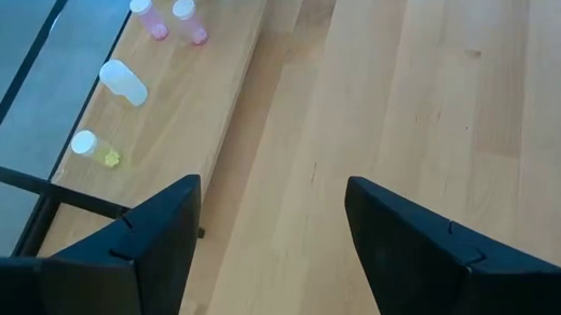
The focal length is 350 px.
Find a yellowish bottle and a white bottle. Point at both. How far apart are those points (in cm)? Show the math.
Yellowish bottle: pixel (92, 147), depth: about 37.0 cm
White bottle: pixel (121, 81), depth: about 40.1 cm
Difference across the image: about 7.7 cm
Depth difference = 40.1 - 37.0 = 3.1 cm
Distance = sqrt(difference across the image^2 + depth difference^2) = sqrt(7.7^2 + 3.1^2) = 8.3 cm
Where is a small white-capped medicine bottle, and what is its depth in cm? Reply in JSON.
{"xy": [194, 32], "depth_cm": 43.4}
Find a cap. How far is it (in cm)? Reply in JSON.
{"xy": [182, 8], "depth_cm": 40.2}
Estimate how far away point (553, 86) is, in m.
0.391
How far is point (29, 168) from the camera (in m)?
1.539
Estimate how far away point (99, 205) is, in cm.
40.7
